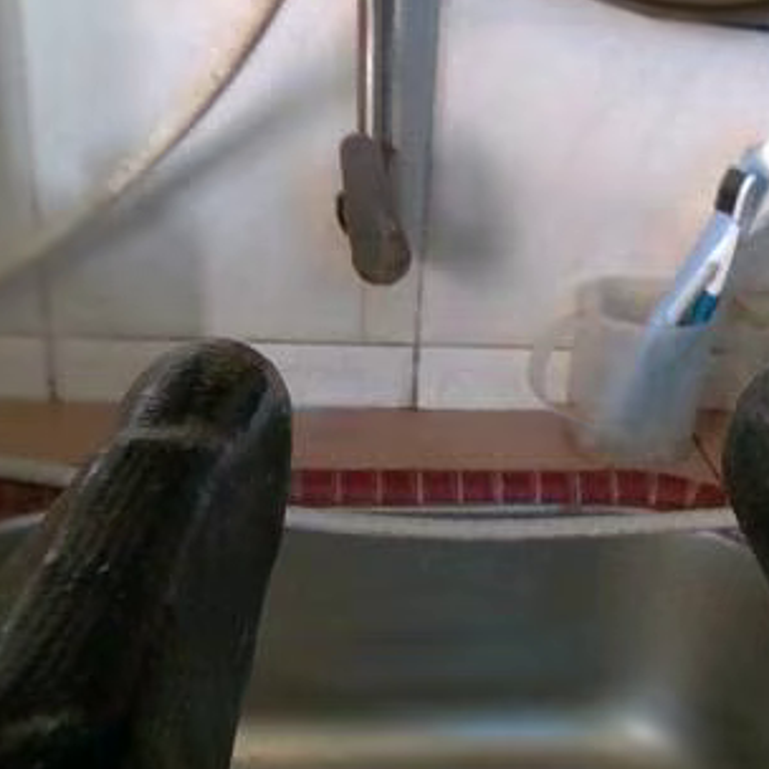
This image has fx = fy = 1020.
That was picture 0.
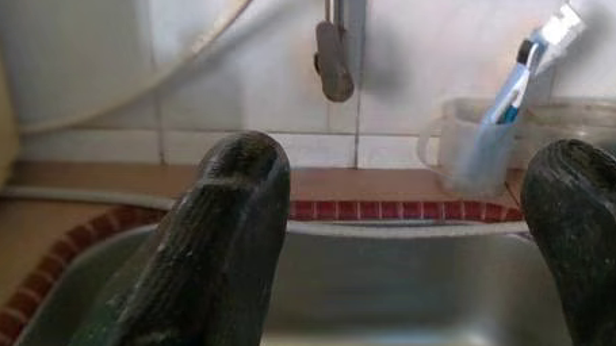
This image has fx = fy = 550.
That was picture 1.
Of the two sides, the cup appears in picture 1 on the right.
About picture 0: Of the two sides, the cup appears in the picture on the right.
